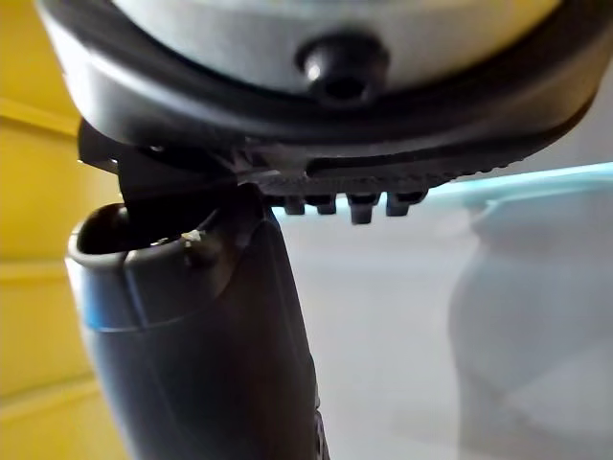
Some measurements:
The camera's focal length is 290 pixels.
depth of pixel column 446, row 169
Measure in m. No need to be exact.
The camera is 0.07m from pixel column 446, row 169.

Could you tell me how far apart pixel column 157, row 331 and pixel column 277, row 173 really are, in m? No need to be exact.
0.04m

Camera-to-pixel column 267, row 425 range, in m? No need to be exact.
The camera is 0.07m from pixel column 267, row 425.

